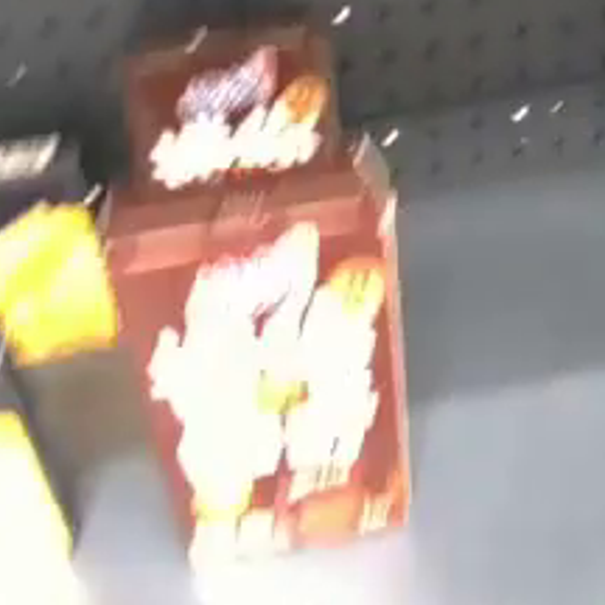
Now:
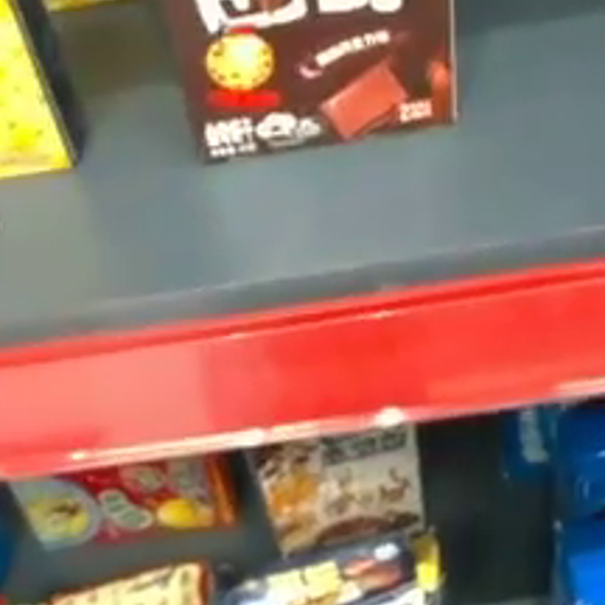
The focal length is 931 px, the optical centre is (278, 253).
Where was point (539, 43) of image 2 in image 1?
[475, 417]
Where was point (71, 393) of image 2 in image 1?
out of view
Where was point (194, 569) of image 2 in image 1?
out of view
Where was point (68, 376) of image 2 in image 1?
out of view
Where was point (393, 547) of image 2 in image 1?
out of view
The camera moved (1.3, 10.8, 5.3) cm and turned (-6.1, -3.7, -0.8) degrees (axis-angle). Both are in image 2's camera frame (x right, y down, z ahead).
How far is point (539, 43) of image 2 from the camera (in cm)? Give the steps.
In image 1: (475, 417)
Lens distortion: small
Corrected for the turn = (475, 417) rotated by (6.1, 3.7, 0.8) degrees = (534, 321)
Disparity in y = 321 - 43 = 278 px
Pixels from centre = 321 - 253 = 68 px
Depth = (focal length * move down - pixels from centre * move ahead) / disparity = (931 * 10.8 - 68 * 5.3) / 278 = (10054.8 - 360.4) / 278 = 9694.4 / 278 = 34.9 cm
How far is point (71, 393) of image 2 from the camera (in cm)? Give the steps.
In image 1: out of view, so can't triangulate
Depth by eye ≈ 27.3 cm
